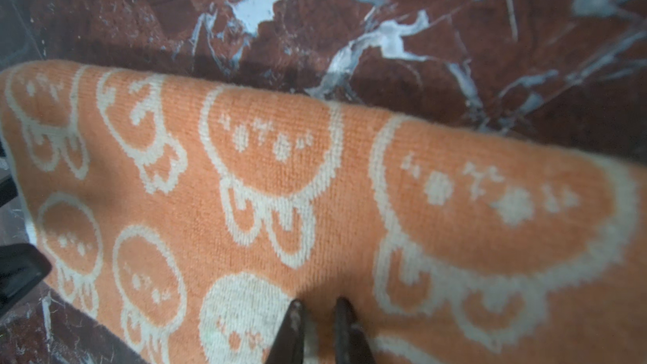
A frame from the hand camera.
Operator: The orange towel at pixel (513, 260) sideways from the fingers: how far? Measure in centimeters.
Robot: right 4.4 cm
